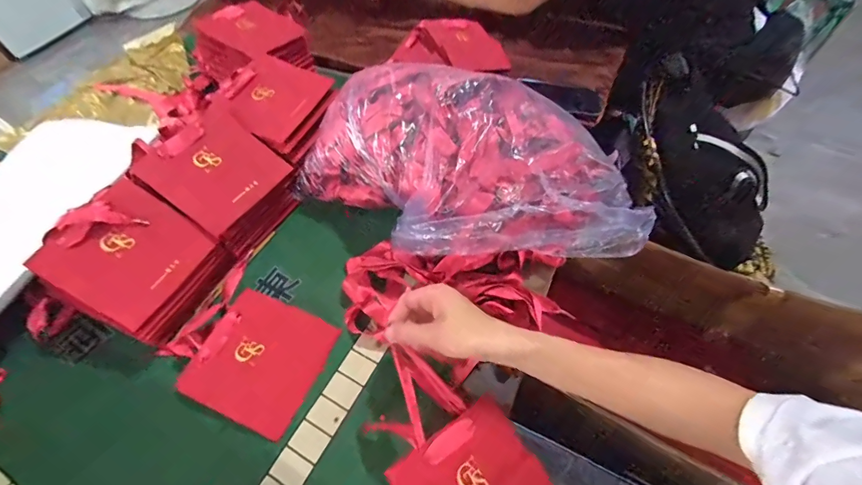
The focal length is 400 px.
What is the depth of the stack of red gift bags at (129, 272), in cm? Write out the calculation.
Edges: (50, 231), (177, 331)
Physical span ≈ 20.1 cm
Span in pixels = √((177 - 50)² + (331 - 231)²) = 162 px
Distance = focal length · physical span / span in pixels = 400 · 20.1 / 162 = 49.6 cm
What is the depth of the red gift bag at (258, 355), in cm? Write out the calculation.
Edges: (292, 305), (227, 418)
Physical span ≈ 16.0 cm
Span in pixels = √((292 - 227)² + (418 - 305)²) = 130 px
Distance = focal length · physical span / span in pixels = 400 · 16.0 / 130 = 49.2 cm
